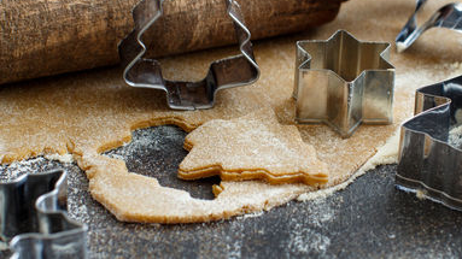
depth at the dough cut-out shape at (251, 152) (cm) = 50
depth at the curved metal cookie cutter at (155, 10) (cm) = 51
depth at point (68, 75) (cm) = 56
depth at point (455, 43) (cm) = 60
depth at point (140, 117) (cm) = 53
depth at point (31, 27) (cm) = 53
